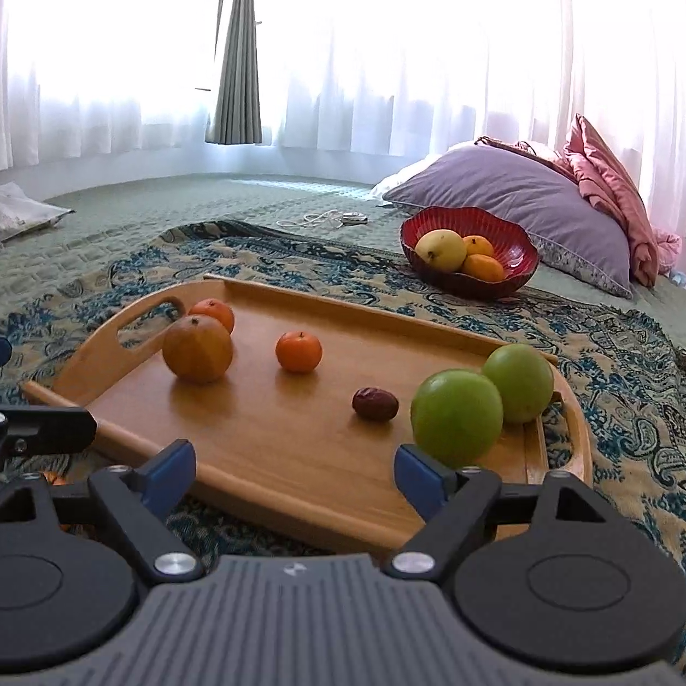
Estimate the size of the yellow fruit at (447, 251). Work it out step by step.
Actual span ≈ 6.6 cm
Endpoints: (422, 236), (463, 261)
Span in the image = sqrt((463 - 422)^2 + (261 - 236)^2) = 48 px
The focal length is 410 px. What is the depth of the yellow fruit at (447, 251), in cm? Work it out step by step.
Distance = focal length * actual span / span in the image = 410 * 6.6 / 48 = 56.4 cm
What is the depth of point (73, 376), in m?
0.260
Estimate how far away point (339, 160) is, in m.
1.653
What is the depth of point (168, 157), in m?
1.509
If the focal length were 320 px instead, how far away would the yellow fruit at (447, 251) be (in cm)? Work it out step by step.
Distance = focal length * actual span / span in the image = 320 * 6.6 / 48 = 44.0 cm
